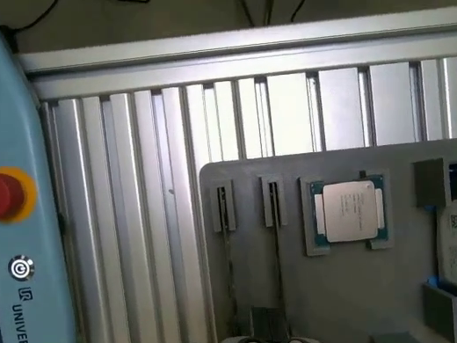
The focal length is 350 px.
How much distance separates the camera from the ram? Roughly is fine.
10 inches

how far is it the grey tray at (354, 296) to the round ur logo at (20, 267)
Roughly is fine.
9 inches

